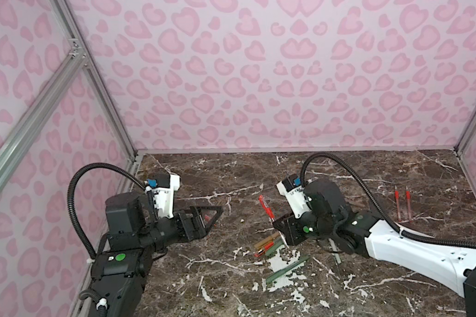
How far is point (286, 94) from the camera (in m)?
1.097
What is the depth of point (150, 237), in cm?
64.7
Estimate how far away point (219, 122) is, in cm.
117.9
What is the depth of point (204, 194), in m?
1.112
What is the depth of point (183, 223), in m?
0.673
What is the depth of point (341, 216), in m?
0.667
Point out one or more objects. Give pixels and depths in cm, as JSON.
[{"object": "red pen in cluster", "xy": [260, 252], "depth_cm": 97.2}, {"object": "green pen front", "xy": [304, 259], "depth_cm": 96.0}]
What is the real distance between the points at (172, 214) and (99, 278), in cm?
18.3
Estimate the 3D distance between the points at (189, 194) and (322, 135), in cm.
50.6
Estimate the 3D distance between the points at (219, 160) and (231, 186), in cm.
12.9
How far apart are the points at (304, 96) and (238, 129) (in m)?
0.262
